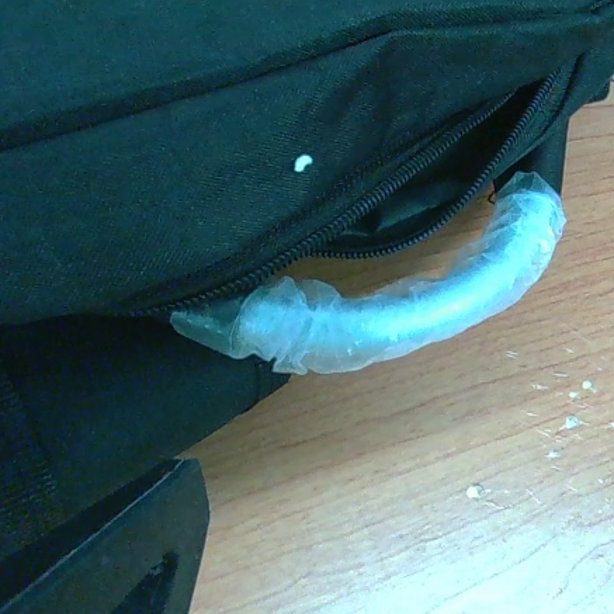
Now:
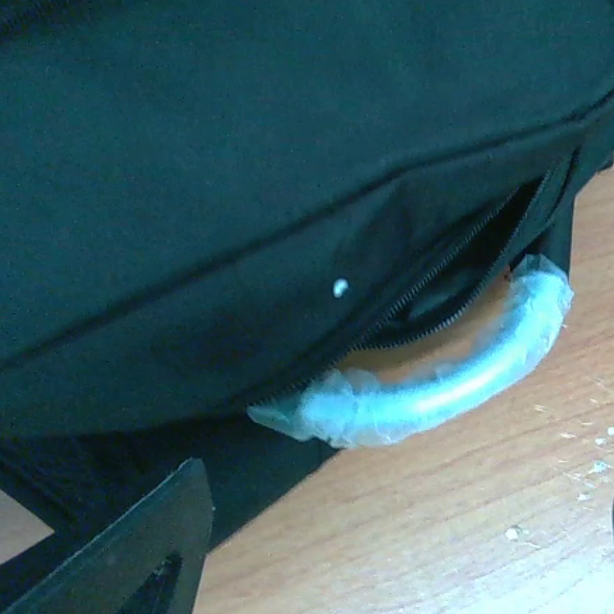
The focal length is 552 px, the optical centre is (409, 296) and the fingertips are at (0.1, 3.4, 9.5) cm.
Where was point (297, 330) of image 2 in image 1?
[244, 210]
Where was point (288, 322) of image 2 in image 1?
[234, 197]
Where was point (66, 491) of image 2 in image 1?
out of view
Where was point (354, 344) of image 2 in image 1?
[313, 245]
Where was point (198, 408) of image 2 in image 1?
[100, 300]
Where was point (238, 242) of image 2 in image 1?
[173, 81]
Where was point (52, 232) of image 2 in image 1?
out of view
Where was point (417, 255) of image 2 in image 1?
[396, 147]
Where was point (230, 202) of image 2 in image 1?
[167, 32]
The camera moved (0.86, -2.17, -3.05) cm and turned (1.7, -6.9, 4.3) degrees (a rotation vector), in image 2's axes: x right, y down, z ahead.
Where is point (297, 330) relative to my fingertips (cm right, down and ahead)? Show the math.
Match in image 1: (244, 210)
Lens distortion: small
Corrected for the turn = (244, 210) rotated by (-1.7, 6.9, -4.3) degrees = (310, 239)
Shift in y = 239 − 330 = -91 px
Pixels from centre = 239 − 296 = -57 px
Depth = (focal length × move down − pixels from centre × move ahead) / shift = (552 × (-2.17) − (-57) × (-3.05)) / (-91) = (-1197.84 − 173.85) / (-91) = -1371.69 / (-91) = 15.1 cm
Right of the camera = (x − centre x) × depth / focal length = (297 − 409) × 15.1 / 552 = -3.1 cm
Down from the camera = (y − centre y) × depth / focal length = (330 − 296) × 15.1 / 552 = 0.9 cm
From the fingertips = (right, down, depth) − fingertips = (-3.1, 0.9, 15.1) − (0.1, 3.4, 9.5) = (-3.2, -2.5, 5.6) cm
Between the fingers? no
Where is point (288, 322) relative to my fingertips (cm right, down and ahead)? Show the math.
Match in image 1: (234, 197)
Lens distortion: small
Corrected for the turn = (234, 197) rotated by (-1.7, 6.9, -4.3) degrees = (299, 227)
Shift in y = 227 − 322 = -95 px
Pixels from centre = 227 − 296 = -69 px
Depth = (focal length × move down − pixels from centre × move ahead) / shift = (552 × (-2.17) − (-69) × (-3.05)) / (-95) = (-1197.84 − 210.45) / (-95) = -1408.29 / (-95) = 14.8 cm
Right of the camera = (x − centre x) × depth / focal length = (288 − 409) × 14.8 / 552 = -3.2 cm
Down from the camera = (y − centre y) × depth / focal length = (322 − 296) × 14.8 / 552 = 0.7 cm
From the fingertips = (right, down, depth) − fingertips = (-3.2, 0.7, 14.8) − (0.1, 3.4, 9.5) = (-3.3, -2.7, 5.3) cm
Between the fingers? no
